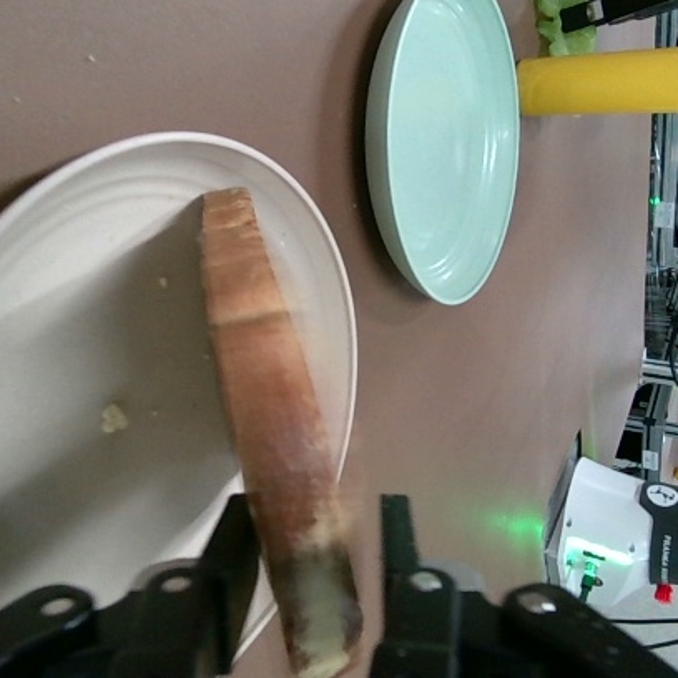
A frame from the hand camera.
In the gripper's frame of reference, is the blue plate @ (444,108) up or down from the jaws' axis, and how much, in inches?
The gripper should go 6.0 in up.

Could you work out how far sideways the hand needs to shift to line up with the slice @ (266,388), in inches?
Just about 0.5 in left.

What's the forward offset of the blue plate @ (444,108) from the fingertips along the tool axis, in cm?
That'd be 26.1 cm.

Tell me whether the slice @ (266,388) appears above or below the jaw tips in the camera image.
In the camera image, the slice @ (266,388) is above the jaw tips.

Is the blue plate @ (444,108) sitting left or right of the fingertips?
I'd say right.

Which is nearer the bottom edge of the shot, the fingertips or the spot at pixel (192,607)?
The spot at pixel (192,607) is closer to the bottom edge than the fingertips.

